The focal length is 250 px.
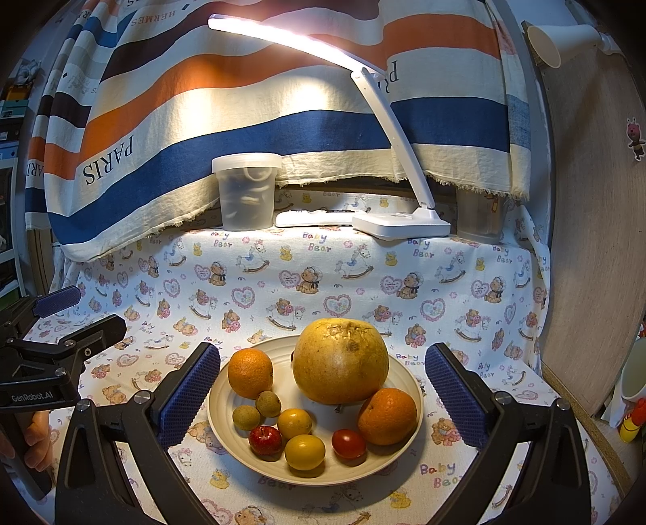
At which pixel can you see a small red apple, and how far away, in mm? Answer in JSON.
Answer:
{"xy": [265, 439], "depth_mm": 150}

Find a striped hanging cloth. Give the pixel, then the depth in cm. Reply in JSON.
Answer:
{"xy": [201, 100], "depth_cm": 26.2}

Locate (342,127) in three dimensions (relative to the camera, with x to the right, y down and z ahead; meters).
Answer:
(0.030, -0.221, 0.330)

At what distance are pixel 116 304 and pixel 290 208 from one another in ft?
1.270

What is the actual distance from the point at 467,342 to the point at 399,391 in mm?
178

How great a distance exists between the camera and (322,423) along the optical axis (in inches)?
7.39

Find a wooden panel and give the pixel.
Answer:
(594, 242)

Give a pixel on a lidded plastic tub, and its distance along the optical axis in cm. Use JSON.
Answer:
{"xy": [246, 194], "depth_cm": 31.1}

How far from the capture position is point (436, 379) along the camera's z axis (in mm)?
95

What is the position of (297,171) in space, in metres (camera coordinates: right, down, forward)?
(-0.038, -0.149, 0.341)

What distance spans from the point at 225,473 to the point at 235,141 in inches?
17.00

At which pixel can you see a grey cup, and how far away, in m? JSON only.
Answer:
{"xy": [480, 220], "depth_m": 0.295}

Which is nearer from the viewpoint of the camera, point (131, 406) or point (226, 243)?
point (131, 406)

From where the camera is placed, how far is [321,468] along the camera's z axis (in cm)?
14.1

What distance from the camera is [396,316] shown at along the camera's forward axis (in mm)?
320

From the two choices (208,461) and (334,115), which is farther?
(334,115)

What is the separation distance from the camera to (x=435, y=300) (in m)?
0.310

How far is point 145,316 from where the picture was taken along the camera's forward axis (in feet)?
1.118

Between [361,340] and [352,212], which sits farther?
[352,212]

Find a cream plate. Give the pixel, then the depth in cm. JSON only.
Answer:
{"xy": [397, 377], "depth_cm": 23.1}

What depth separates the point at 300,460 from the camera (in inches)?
5.25

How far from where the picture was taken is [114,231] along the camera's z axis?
0.284m

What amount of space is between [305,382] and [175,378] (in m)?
0.128
